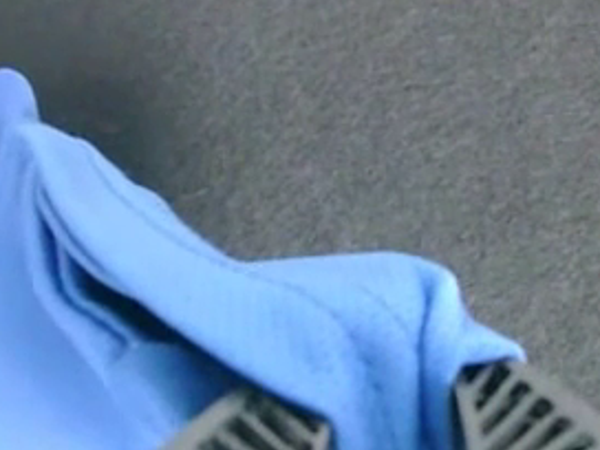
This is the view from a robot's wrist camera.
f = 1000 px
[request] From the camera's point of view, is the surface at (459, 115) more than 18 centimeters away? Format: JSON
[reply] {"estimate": true}
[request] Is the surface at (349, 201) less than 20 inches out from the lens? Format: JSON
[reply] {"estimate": true}
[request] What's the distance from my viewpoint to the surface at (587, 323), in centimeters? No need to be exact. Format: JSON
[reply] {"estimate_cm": 24}
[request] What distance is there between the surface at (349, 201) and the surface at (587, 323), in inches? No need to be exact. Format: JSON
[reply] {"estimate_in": 3}
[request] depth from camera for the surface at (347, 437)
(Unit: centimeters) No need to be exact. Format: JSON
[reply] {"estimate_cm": 12}
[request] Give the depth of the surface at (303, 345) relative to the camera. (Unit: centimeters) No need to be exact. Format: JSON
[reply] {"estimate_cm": 12}
